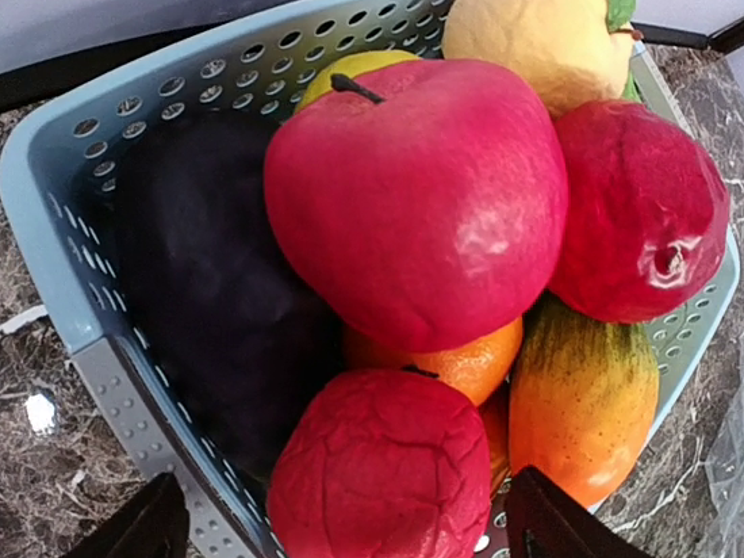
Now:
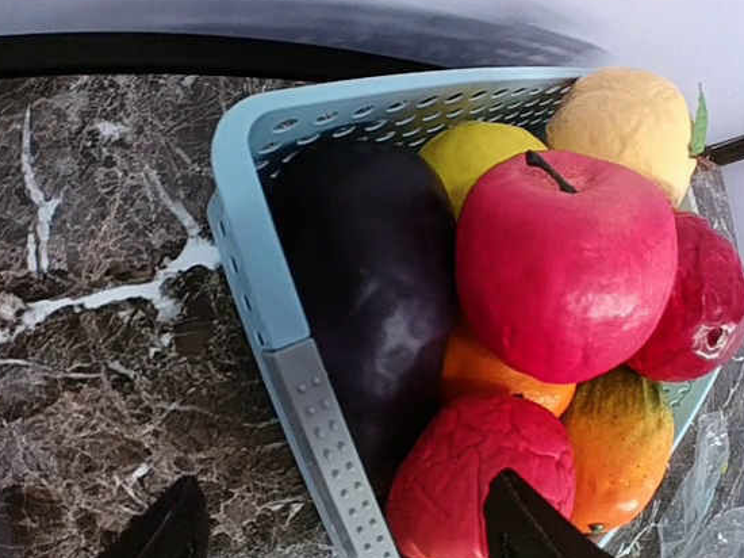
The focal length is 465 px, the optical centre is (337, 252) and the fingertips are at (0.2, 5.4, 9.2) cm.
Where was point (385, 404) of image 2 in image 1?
[251, 390]
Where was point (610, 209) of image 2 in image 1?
[395, 119]
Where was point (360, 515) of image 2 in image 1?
[209, 535]
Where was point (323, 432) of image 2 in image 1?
[132, 433]
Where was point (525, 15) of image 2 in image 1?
out of view
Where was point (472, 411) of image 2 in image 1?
[336, 392]
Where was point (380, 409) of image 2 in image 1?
[249, 397]
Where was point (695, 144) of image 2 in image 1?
[617, 14]
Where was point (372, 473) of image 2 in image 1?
[250, 468]
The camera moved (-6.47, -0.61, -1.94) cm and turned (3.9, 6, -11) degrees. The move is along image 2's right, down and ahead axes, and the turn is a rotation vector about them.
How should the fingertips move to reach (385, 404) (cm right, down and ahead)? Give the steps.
Same point in image 1: (251, 390)
Lens distortion: small
Without the rotation = (251, 390) rotated by (-3.9, -6, 11) degrees = (168, 405)
Parallax in x = 168 − 385 = -217 px
Pixels from centre = 168 − 337 = -169 px
Depth = (focal length × move right − pixels from centre × move ahead) ÷ parallax = (465 × (-6.47) − (-169) × (-1.94)) ÷ (-217) = (-3008.55 − 327.86) ÷ (-217) = -3336.41 ÷ (-217) = 15.4 cm
Right of the camera ≈ 1.7 cm
Down from the camera ≈ 5.2 cm
From the fingertips = (right, down, depth) − fingertips = (1.7, 5.2, 15.4) − (0.2, 5.4, 9.2) = (1.5, -0.2, 6.2) cm
Is that point where the fingertips would close? no
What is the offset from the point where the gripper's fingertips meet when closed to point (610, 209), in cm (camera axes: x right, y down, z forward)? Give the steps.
Same point in image 1: (395, 119)
Lens distortion: too large to triangulate
Estimated depth ≈ 10.8 cm
Right of the camera ≈ 7.2 cm
Down from the camera ≈ -1.1 cm
From the fingertips = (right, down, depth) − fingertips = (7.2, -1.1, 10.8) − (0.2, 5.4, 9.2) = (7.0, -6.5, 1.6) cm
Is that point where the fingertips would close? no
